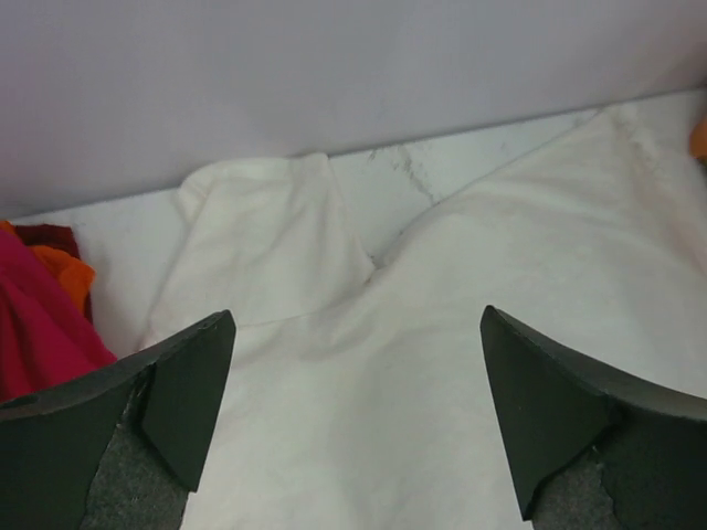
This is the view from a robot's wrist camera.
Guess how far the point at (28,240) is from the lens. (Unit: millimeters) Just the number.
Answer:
392
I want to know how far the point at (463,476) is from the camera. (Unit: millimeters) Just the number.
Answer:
398
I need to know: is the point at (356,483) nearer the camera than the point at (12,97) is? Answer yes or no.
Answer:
no
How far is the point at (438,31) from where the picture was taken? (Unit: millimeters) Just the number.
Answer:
329
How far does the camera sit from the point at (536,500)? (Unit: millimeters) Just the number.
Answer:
103
